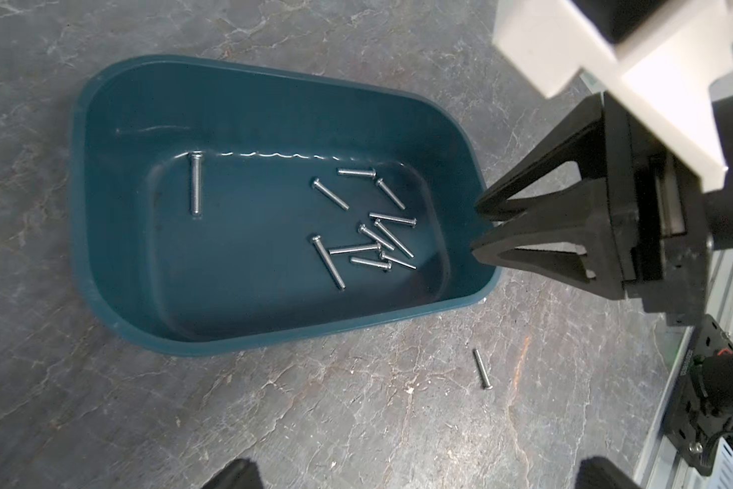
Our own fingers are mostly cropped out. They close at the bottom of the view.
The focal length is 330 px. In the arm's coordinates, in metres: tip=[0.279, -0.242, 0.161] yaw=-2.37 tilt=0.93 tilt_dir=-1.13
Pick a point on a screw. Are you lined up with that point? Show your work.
Screw: pixel (314, 238)
Where the gripper would land if lowered vertically: (324, 457)
Offset right in the picture ≈ -0.023 m
Offset up in the picture ≈ 0.141 m
Picture right, in the arm's axes = (cos(yaw), sin(yaw)) = (cos(-2.37), sin(-2.37)) = (-0.717, -0.697)
Picture up, in the arm's axes = (-sin(yaw), cos(yaw)) = (0.697, -0.717)
Move = offset right * picture right + offset up * picture up = -0.023 * (-0.717, -0.697) + 0.141 * (0.697, -0.717) = (0.115, -0.085) m
New position = tip + move = (0.279, -0.242) + (0.115, -0.085) = (0.394, -0.327) m
Length of the move = sqrt(0.115^2 + (-0.085)^2) = 0.143 m
Lined up (within 0.02 m)? 0.143 >= 0.02, so no
